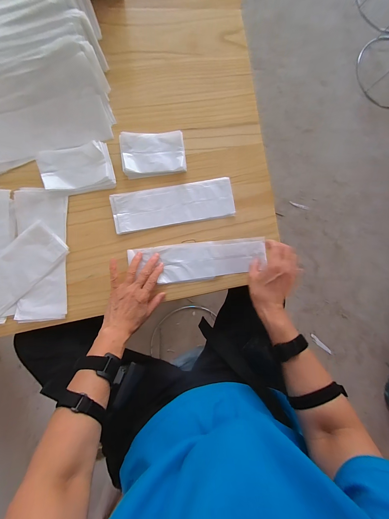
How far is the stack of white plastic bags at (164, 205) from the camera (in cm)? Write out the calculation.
Edge pixels: (113, 215), (232, 195)
Real span ≈ 26.1 cm
Span in pixels = √((232 - 113)² + (215 - 195)²) = 121 px
Focal length ≈ 230 px
Distance from the camera = focal length × real span / span in pixels = 230 × 26.1 / 121 = 49.6 cm
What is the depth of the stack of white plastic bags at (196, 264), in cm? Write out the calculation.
Edge pixels: (128, 262), (265, 246)
Real span ≈ 29.9 cm
Span in pixels = √((265 - 128)² + (262 - 246)²) = 138 px
Distance from the camera = focal length × real span / span in pixels = 230 × 29.9 / 138 = 49.8 cm
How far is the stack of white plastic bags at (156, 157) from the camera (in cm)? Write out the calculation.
Edge pixels: (120, 153), (185, 153)
Real span ≈ 13.5 cm
Span in pixels = 185 - 120 = 65 px
Distance from the camera = focal length × real span / span in pixels = 230 × 13.5 / 65 = 47.8 cm
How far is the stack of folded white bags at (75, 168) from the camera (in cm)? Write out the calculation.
Edge pixels: (40, 177), (111, 162)
Real span ≈ 14.4 cm
Span in pixels = √((111 - 40)² + (177 - 162)²) = 73 px
Distance from the camera = focal length × real span / span in pixels = 230 × 14.4 / 73 = 45.4 cm
